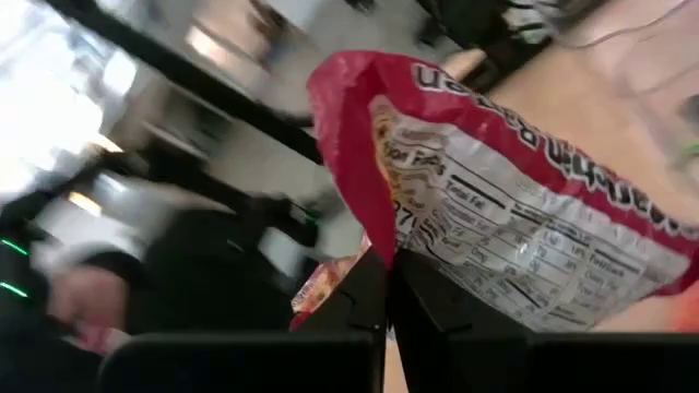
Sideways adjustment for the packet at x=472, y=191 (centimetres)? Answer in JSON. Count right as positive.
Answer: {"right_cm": 2.3}
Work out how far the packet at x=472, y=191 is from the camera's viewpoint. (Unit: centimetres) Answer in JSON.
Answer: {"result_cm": 9.9}
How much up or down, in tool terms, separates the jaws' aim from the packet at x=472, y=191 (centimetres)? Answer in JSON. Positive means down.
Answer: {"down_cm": -2.3}
